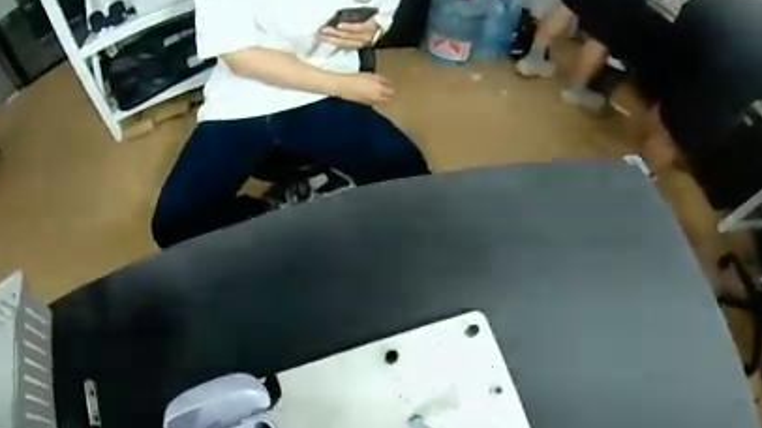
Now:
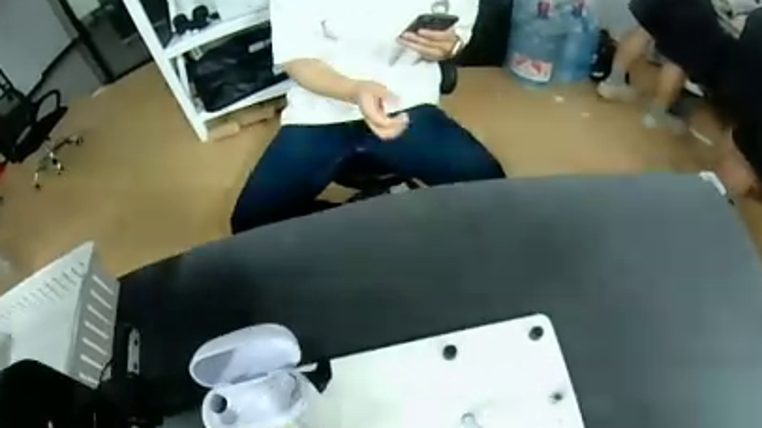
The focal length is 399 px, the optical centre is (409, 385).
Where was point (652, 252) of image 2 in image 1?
[580, 241]
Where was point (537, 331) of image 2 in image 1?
[473, 328]
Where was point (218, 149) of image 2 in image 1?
[134, 149]
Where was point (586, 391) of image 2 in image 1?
[525, 382]
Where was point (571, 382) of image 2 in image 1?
[510, 374]
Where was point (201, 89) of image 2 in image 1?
[116, 87]
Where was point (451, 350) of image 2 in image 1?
[392, 354]
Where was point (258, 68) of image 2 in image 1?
[173, 62]
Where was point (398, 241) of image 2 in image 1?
[331, 247]
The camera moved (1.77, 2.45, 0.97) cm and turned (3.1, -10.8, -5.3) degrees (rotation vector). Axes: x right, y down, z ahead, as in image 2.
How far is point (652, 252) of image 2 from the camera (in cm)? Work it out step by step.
Match in image 1: (580, 241)
Lens distortion: too large to triangulate
Depth by eye ≈ 37.5 cm
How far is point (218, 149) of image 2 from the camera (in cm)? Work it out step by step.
Match in image 1: (134, 149)
Lens distortion: too large to triangulate
Depth by eye ≈ 148.0 cm
